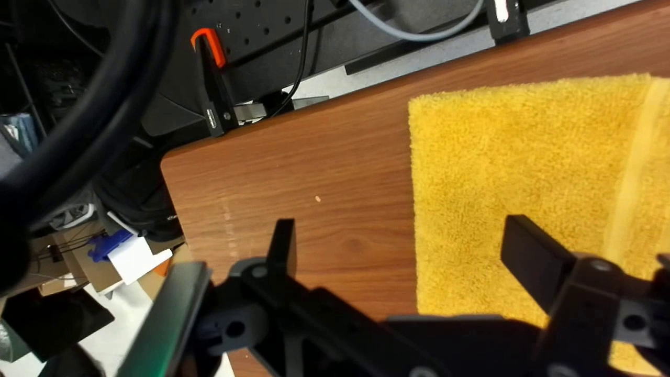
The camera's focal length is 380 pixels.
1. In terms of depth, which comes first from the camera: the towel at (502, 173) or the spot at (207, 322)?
the spot at (207, 322)
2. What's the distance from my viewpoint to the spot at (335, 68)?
35 cm
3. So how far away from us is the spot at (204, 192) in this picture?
41 cm
